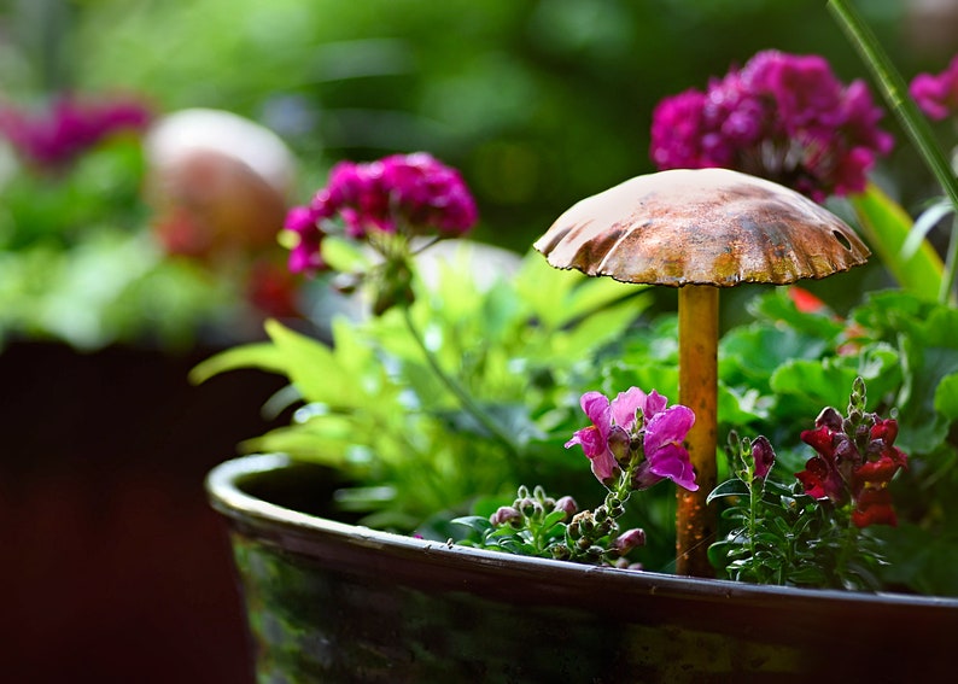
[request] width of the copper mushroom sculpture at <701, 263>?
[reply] About 6.4 in.
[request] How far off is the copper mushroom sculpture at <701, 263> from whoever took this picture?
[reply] About 26.9 in.
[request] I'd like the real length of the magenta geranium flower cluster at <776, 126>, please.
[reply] About 4.8 in.
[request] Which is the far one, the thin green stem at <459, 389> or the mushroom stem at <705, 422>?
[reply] The thin green stem.
